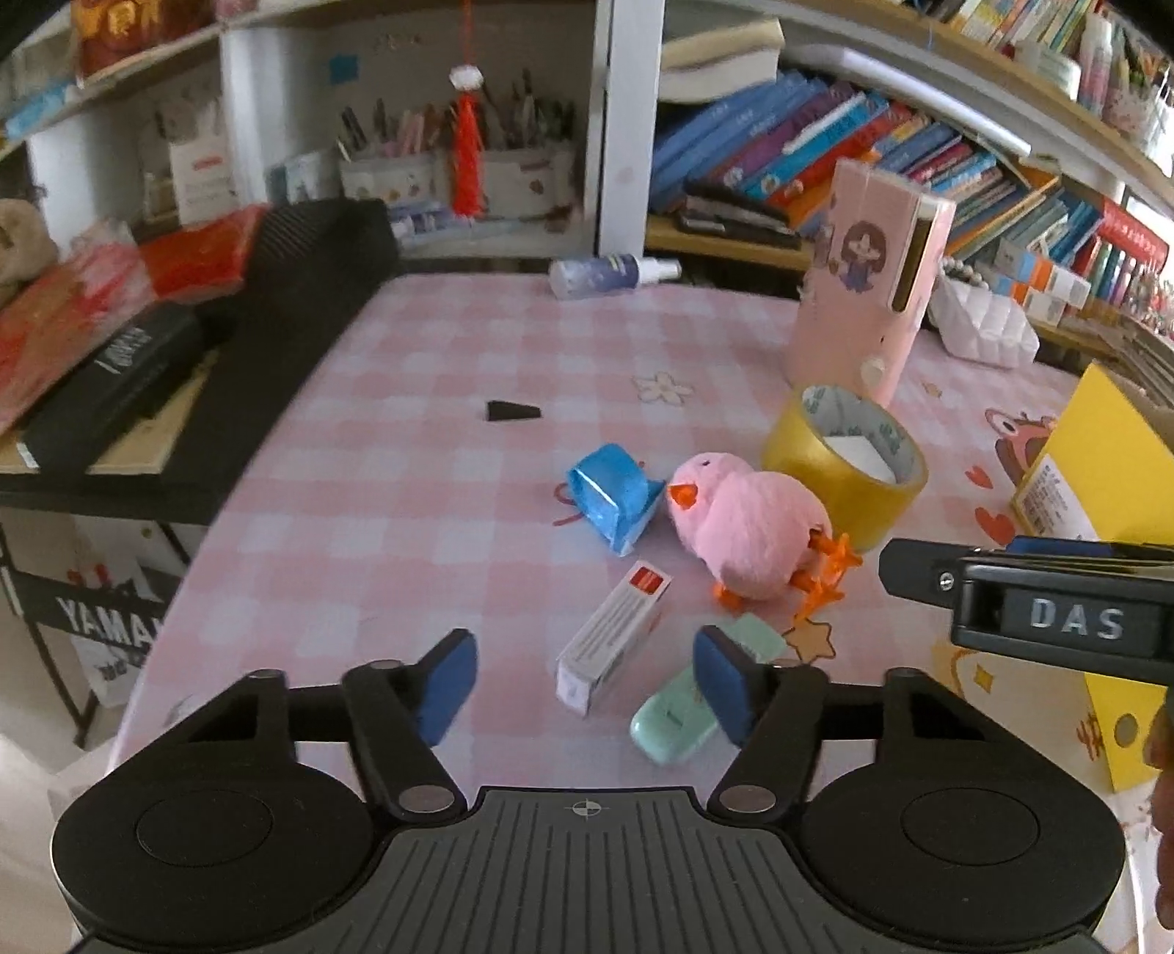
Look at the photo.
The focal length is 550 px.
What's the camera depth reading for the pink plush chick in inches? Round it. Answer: 8 in.
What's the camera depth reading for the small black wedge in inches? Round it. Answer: 12 in.
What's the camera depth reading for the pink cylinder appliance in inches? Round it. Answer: 11 in.
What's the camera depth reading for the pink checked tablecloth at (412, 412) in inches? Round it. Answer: 12 in.
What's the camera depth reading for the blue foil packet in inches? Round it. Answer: 10 in.
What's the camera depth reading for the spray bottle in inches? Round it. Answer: 17 in.
